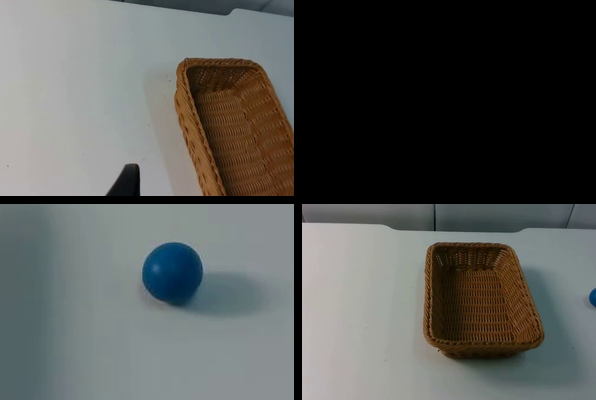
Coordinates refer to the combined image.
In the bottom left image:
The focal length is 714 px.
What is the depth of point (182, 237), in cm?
54.6
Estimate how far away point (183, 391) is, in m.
0.457
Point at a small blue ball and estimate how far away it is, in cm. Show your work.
Pixel: (173, 271)
Opposite edges: (143, 260), (200, 283)
Apparent size = √((200 - 143)² + (283 - 260)²) = 61 px
Actual size ≈ 4.2 cm
Distance = focal length × actual size / apparent size = 714 × 4.2 / 61 = 49.2 cm
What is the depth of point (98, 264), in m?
0.536
